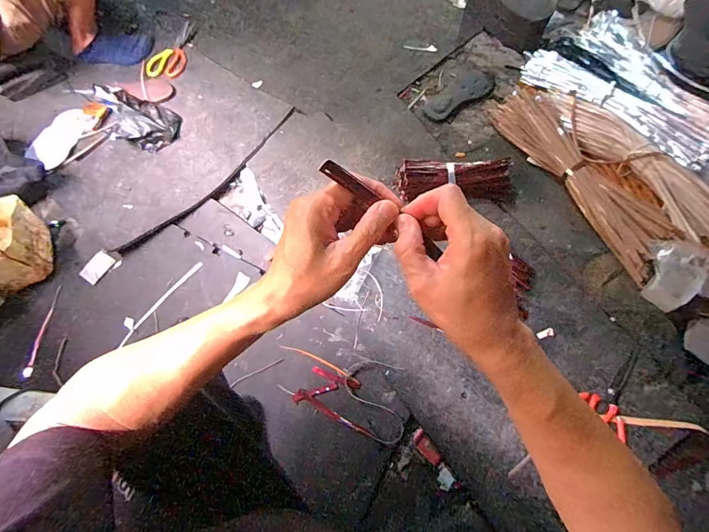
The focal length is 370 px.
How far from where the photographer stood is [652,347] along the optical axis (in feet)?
2.36

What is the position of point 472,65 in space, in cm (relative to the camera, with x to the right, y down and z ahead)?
(33.8, -57.4, 107.3)

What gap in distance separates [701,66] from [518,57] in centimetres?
44.7

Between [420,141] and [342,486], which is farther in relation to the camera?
[420,141]

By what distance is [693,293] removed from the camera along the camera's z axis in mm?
727

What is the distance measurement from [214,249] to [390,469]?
600mm

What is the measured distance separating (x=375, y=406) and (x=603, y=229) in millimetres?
631

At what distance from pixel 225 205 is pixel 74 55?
723mm

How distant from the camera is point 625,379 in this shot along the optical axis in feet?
2.25

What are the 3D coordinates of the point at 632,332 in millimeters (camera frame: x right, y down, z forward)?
(541, 129, 729)

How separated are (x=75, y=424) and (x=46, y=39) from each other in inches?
48.74

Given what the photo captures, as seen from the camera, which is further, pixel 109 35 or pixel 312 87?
pixel 109 35

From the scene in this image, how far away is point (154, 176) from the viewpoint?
3.287ft

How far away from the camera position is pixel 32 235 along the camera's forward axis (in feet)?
2.70

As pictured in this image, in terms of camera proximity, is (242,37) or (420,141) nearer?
(420,141)

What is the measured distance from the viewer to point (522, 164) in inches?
35.81

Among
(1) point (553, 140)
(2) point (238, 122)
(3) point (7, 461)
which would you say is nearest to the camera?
(3) point (7, 461)

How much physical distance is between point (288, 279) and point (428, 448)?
0.55 meters

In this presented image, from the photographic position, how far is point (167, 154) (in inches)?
40.48

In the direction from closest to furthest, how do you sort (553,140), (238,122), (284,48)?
(553,140) → (238,122) → (284,48)

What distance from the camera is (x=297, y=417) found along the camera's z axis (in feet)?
2.37

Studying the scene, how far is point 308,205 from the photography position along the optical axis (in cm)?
29.0

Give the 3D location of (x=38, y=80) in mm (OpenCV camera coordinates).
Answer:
(-937, -552, 1112)
